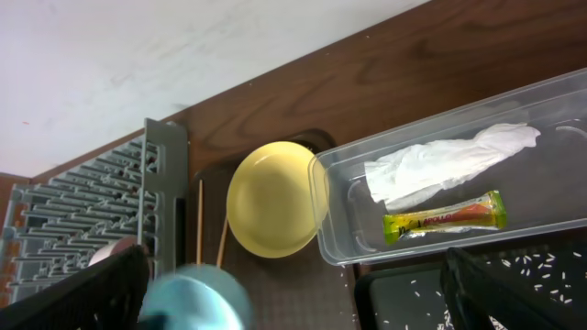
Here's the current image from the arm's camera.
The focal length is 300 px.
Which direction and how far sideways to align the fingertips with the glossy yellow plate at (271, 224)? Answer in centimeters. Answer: left 3.3 centimeters
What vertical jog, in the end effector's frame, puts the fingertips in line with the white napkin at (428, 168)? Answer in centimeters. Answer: down 8.7 centimeters
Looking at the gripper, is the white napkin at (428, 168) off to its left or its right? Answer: right
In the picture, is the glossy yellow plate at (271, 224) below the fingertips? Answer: no
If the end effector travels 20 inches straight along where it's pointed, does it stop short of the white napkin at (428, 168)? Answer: no
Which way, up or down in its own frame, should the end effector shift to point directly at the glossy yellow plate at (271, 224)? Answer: down
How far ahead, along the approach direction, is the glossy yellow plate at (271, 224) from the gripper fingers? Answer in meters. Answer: 0.328 meters
